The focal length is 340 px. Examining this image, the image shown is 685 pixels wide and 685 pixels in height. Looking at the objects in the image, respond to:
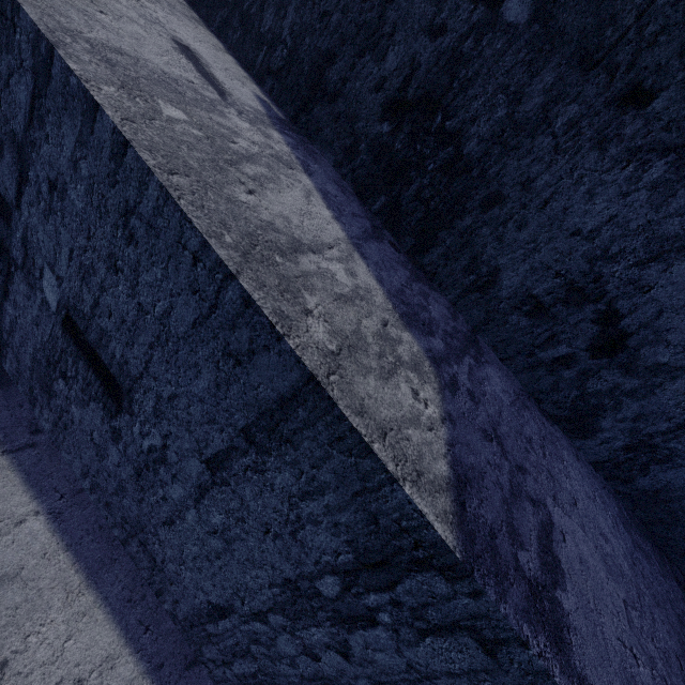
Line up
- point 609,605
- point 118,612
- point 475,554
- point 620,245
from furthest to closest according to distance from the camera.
point 118,612
point 620,245
point 609,605
point 475,554

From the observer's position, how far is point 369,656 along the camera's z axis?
2006 millimetres

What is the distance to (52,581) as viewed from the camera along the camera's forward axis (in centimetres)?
359

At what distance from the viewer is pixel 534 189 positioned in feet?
9.78

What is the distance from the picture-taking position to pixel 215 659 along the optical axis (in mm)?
3133

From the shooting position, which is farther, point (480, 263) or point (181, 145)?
point (480, 263)

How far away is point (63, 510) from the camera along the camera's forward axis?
13.0ft

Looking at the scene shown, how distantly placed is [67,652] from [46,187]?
4308mm

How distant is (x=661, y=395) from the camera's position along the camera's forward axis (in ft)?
9.70

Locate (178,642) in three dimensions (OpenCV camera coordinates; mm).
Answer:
(-1888, 3450, 3936)

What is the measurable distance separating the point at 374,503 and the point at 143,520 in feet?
8.18

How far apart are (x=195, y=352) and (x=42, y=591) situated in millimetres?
3652

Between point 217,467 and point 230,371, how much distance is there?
750 millimetres

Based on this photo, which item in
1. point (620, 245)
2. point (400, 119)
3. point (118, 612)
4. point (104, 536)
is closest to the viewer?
point (620, 245)

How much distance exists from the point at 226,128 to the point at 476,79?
2.17m

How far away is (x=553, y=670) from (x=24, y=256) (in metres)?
4.21

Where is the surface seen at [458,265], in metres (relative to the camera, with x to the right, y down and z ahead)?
(1.18, -0.78, 3.47)

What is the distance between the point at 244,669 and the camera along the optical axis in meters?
2.89

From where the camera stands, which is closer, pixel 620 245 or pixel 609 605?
pixel 609 605

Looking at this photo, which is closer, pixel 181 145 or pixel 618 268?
pixel 181 145

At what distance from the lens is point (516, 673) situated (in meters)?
1.53

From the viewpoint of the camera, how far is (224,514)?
2.35 meters

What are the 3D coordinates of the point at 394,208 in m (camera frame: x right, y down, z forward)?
(0.55, -1.42, 3.62)
